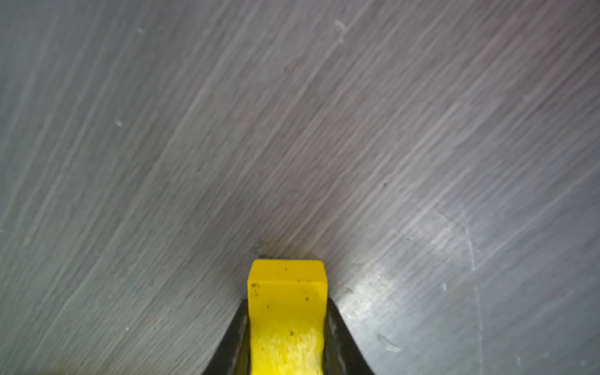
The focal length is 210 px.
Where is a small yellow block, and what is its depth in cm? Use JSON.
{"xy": [286, 284], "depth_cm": 7.7}
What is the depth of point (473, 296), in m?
0.089
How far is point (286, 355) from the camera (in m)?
0.081
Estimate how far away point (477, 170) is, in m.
0.079
